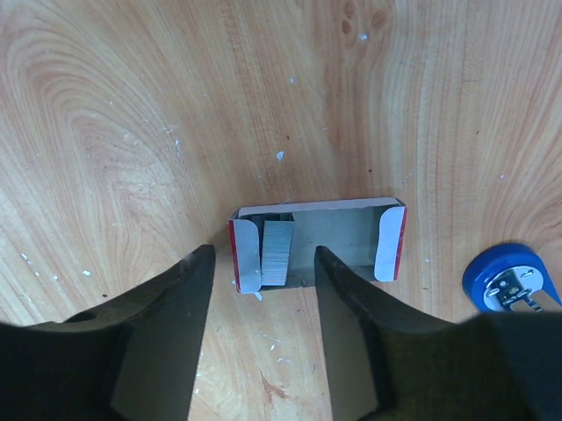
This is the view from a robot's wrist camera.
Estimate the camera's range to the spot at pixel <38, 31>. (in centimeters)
Depth: 11.1cm.
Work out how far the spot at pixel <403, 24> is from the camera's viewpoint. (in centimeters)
11.7cm, roughly.
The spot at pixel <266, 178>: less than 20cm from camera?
Yes.
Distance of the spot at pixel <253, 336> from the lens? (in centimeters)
Maybe 17.9cm.
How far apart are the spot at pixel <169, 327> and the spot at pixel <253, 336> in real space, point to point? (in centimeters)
~10.1cm
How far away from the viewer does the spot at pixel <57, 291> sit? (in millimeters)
About 158mm from the camera.
